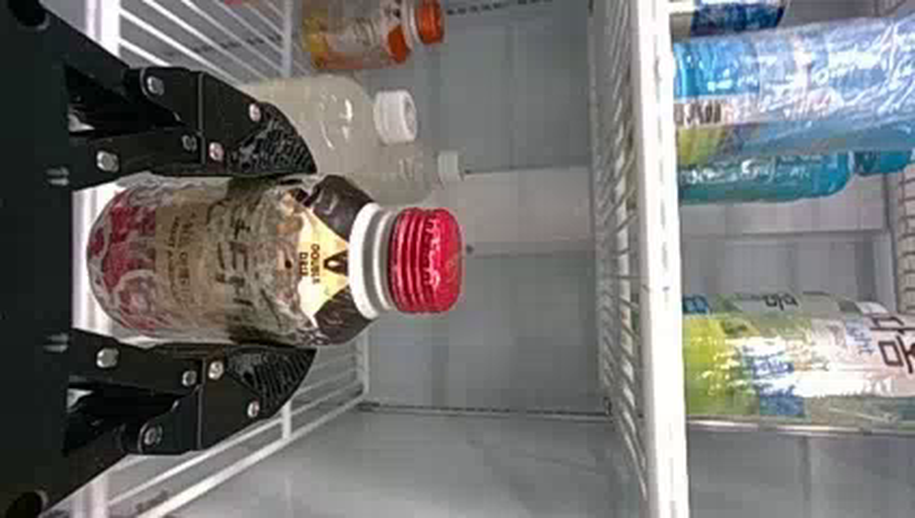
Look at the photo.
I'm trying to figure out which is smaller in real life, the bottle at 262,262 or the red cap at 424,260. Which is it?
the red cap
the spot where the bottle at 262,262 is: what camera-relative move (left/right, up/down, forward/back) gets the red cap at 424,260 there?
54 mm to the left / 1 mm down / 4 mm back
